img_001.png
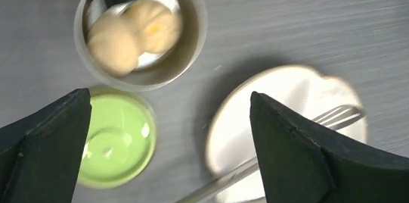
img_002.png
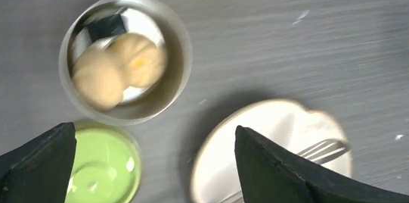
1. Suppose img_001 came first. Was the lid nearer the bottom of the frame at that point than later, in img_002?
no
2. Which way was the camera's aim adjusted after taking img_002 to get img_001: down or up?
down
